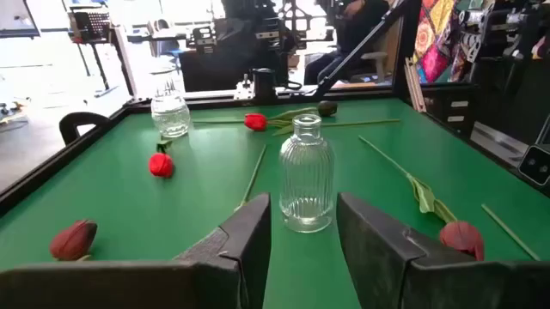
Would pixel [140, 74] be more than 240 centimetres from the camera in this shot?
Yes

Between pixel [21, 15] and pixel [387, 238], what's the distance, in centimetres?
547.0 centimetres

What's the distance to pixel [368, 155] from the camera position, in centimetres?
47.5 centimetres

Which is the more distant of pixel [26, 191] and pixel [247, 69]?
Pixel [247, 69]

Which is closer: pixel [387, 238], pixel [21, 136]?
Pixel [387, 238]

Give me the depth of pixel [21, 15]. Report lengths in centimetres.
377.1 centimetres

